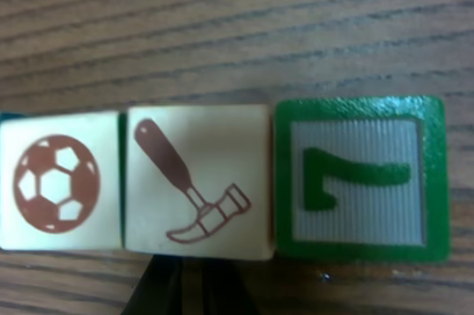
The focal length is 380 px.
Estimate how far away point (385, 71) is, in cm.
9.7
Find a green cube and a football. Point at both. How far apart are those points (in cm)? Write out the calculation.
Green cube: pixel (361, 147), depth ≈ 6.9 cm
Football: pixel (57, 173), depth ≈ 8.2 cm
Offset in the image plane ≈ 6.1 cm
Depth offset = 8.2 - 6.9 = 1.3 cm
Straight-line distance = √(offset in the image plane² + depth offset²) = √(6.1² + 1.3²) = 6.2 cm
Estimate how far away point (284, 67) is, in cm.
10.3
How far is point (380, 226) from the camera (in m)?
0.067
